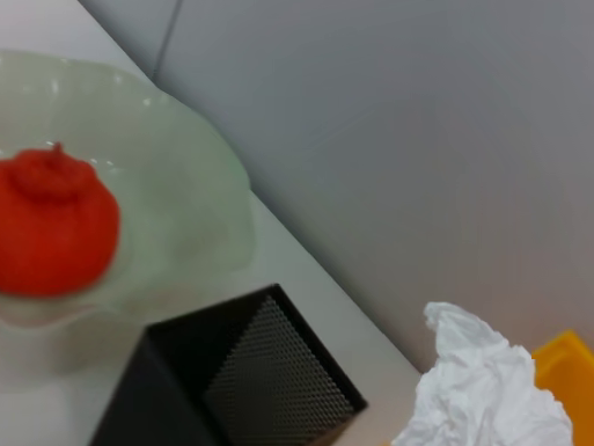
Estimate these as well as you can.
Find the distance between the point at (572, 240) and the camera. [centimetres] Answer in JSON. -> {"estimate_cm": 39.6}
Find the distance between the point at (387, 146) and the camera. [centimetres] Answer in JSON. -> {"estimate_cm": 46.3}
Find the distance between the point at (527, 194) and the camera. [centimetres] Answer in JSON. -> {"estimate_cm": 40.7}
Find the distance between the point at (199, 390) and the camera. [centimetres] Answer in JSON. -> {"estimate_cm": 36.9}
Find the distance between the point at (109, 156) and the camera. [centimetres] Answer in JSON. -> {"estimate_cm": 48.9}
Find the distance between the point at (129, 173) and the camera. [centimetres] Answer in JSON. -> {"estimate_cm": 49.0}
